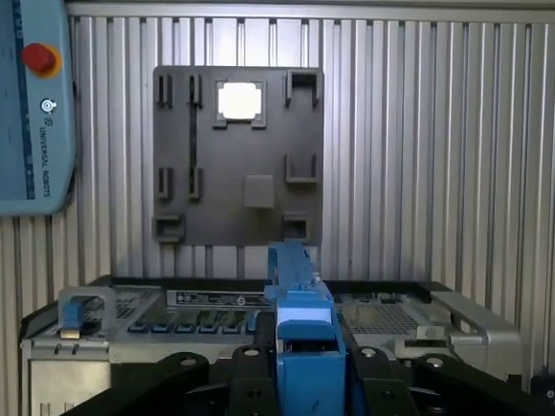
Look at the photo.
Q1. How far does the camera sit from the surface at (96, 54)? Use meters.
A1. 0.45 m.

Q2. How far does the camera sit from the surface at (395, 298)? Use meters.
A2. 0.44 m.

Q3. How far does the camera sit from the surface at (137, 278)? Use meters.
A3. 0.46 m.

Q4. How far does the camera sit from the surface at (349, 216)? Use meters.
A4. 0.47 m.

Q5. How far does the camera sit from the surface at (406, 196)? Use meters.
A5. 0.47 m.

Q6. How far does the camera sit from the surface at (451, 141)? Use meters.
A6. 0.47 m.

